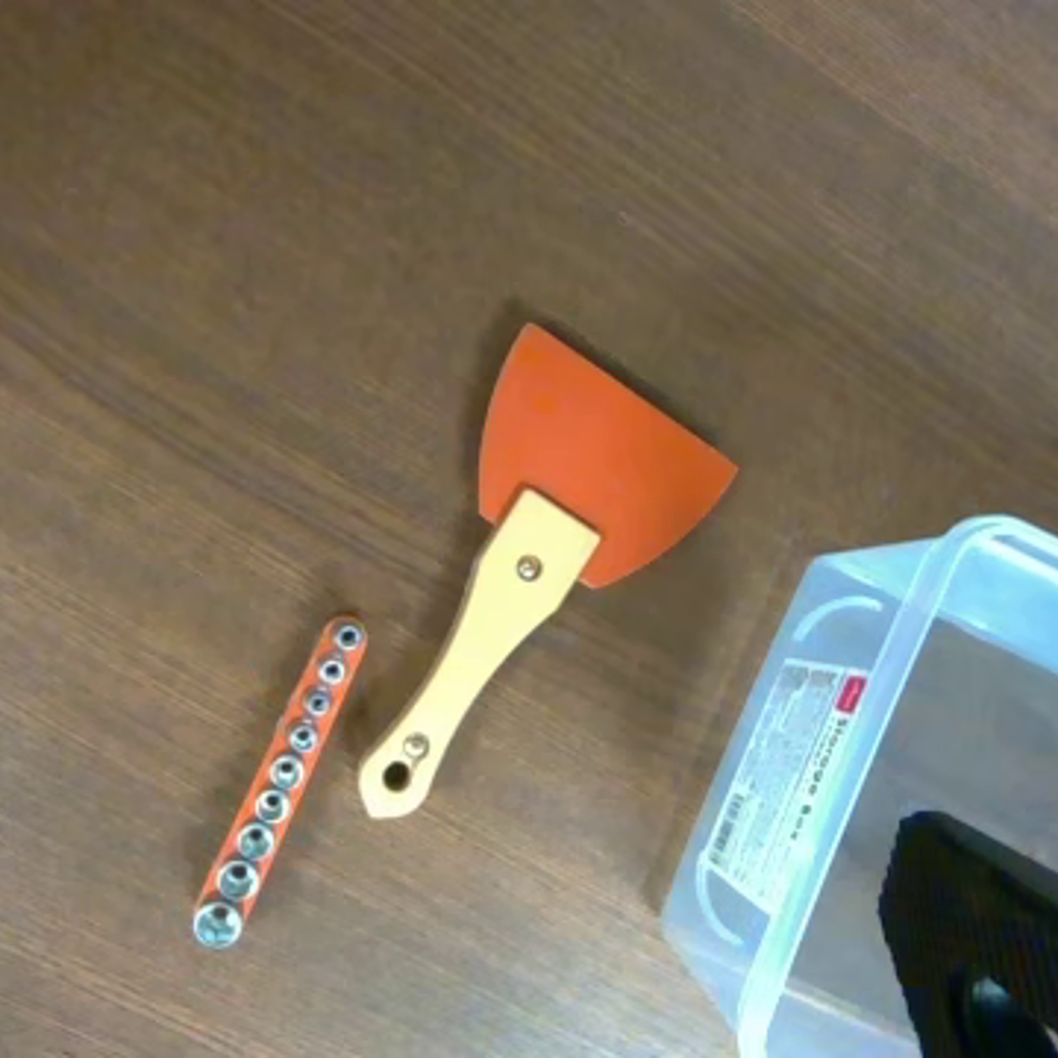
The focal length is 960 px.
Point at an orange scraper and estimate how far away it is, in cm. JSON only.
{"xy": [603, 483], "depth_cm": 35.6}
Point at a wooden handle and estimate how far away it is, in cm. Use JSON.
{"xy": [539, 548], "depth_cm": 35.0}
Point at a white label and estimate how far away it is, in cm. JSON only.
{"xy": [786, 765], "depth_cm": 31.7}
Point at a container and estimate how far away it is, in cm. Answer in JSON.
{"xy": [997, 686], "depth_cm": 39.1}
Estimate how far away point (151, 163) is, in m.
0.351
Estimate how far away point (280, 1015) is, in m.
0.345
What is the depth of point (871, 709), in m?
0.278
